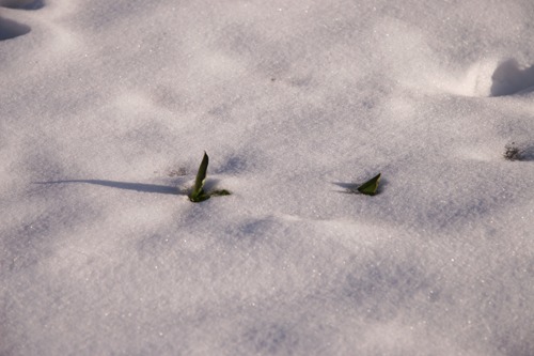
Operator: What is the depth value of the green sprout seen at (200,184)?
Robot: 41.2 inches
